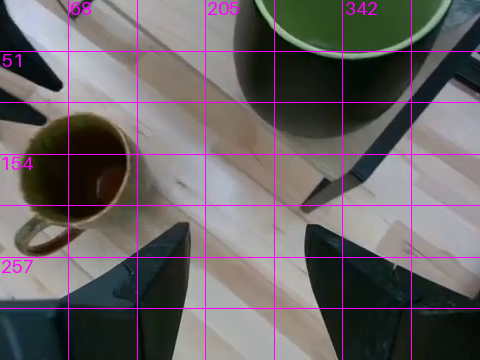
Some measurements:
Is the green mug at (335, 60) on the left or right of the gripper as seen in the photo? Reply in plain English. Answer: I'm going with right.
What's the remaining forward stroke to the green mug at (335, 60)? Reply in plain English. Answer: About 3.8 centimetres, forward only.
